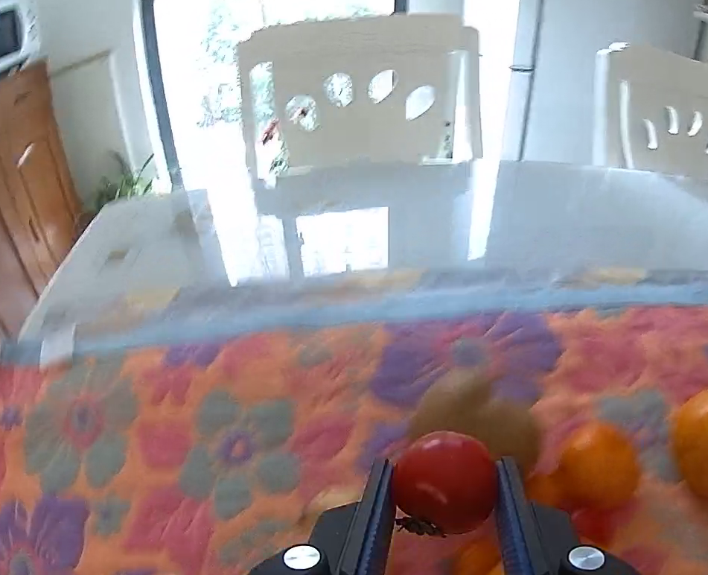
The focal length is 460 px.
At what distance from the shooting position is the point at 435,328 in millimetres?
282

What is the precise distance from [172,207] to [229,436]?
0.347 metres

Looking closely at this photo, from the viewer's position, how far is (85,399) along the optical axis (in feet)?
0.856

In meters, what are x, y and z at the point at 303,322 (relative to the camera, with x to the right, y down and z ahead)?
(-0.033, 0.022, 0.301)

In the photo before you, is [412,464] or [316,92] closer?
[412,464]

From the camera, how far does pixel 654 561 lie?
150 mm

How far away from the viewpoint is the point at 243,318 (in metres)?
0.315

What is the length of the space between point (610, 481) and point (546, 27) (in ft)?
3.532

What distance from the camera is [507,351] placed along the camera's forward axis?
0.263m

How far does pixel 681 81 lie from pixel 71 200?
189.3 centimetres

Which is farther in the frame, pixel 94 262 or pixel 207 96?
pixel 207 96

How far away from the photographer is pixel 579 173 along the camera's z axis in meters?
0.514

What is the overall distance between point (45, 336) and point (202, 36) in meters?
1.630

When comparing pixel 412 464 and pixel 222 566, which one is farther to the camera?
pixel 222 566

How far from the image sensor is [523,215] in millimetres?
422

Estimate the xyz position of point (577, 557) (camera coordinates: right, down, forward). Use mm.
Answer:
(39, 48, 64)

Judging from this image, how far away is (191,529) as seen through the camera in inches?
7.53

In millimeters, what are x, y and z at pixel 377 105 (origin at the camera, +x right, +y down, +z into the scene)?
(25, -276, 660)

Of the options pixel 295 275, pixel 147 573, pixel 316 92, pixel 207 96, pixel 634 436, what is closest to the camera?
pixel 147 573

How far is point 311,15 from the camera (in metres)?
1.547

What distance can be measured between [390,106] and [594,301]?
0.478 metres

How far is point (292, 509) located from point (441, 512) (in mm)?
122

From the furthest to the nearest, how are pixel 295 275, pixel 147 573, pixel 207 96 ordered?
pixel 207 96, pixel 295 275, pixel 147 573
